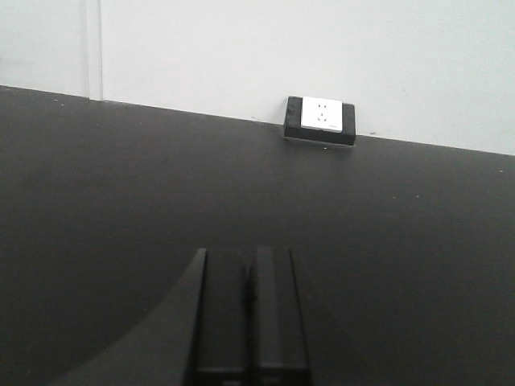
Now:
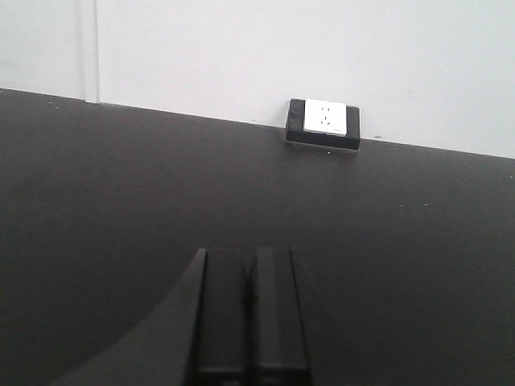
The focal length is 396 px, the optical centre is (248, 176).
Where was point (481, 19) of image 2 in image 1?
[471, 20]
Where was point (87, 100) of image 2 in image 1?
[91, 98]
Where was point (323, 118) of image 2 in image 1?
[320, 115]
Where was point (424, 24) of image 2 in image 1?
[417, 24]
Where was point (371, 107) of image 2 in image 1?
[366, 104]
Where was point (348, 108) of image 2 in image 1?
[344, 105]
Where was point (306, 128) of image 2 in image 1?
[303, 124]
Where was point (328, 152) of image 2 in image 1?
[325, 147]
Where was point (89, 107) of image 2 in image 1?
[93, 104]
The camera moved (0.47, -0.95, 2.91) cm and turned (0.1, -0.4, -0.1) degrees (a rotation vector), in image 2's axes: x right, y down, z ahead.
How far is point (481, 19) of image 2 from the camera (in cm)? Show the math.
In image 1: (471, 20)
Lens distortion: small
Corrected for the turn = (471, 20) rotated by (-0.1, 0.4, 0.1) degrees = (475, 21)
Parallax in x = 475 - 481 = -6 px, too small to triangulate
Depth ~ 76.5 cm
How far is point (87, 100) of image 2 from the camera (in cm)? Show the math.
In image 1: (91, 98)
Lens distortion: small
Corrected for the turn = (91, 98) rotated by (-0.1, 0.4, 0.1) degrees = (94, 99)
Parallax in x = 94 - 87 = 7 px, too small to triangulate
Depth ~ 88.5 cm
